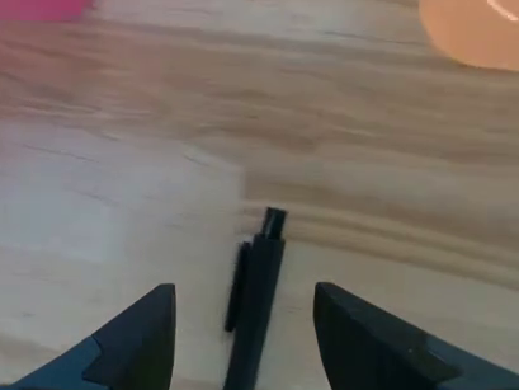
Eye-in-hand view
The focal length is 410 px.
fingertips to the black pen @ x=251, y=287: 23 mm
